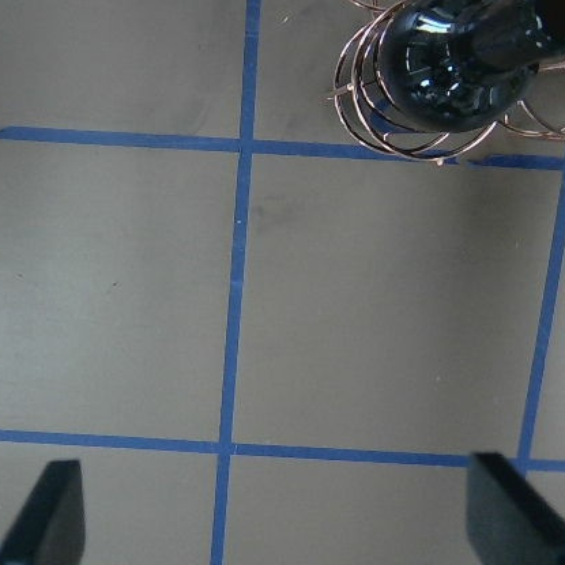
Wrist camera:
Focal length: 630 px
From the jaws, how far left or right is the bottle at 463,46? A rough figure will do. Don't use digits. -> right by eighty-eight millimetres
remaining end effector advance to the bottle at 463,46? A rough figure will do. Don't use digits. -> one hundred fifteen millimetres
